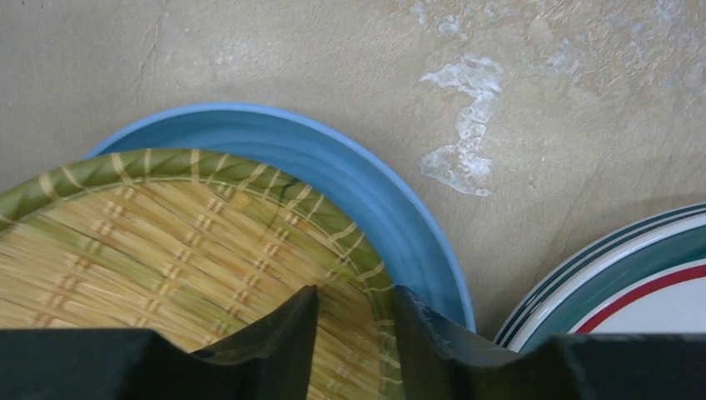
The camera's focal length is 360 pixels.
If the left half of the photo were blacked out, could you still see the part of the yellow woven plate at (166, 225)?
=> no
Is there more horizontal room between the white teal-rimmed plate at (641, 283) and the left edge of the photo than between it and the right edge?
=> yes
Which side of the yellow woven plate at (166, 225) do I nudge, left or right, so it ends up closer to the middle of the image?
=> left
